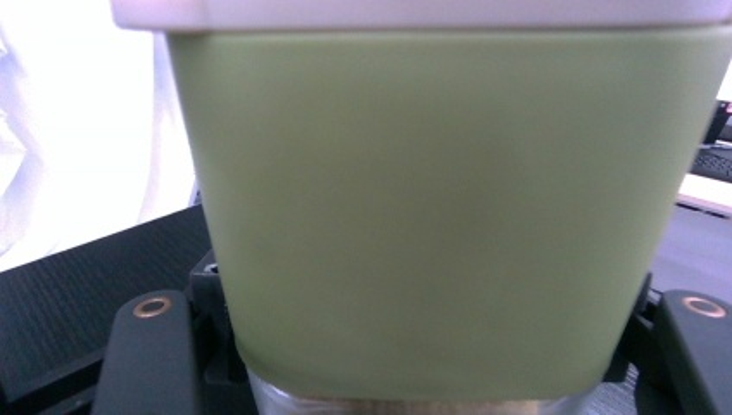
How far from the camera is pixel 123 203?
4.812 feet

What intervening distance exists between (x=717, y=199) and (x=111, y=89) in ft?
6.138

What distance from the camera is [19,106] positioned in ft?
3.953

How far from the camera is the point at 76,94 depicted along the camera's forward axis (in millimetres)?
1303

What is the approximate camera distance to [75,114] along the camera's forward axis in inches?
51.73

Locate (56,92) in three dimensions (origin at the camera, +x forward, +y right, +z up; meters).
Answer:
(1.262, -1.050, 0.386)

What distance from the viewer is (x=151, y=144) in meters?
1.472

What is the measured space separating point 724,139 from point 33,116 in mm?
2249

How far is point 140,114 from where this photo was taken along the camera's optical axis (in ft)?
4.693

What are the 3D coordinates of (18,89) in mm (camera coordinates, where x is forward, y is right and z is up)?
(1192, -1110, 375)

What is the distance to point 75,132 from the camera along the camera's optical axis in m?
1.328

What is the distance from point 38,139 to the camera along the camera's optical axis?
4.144 ft
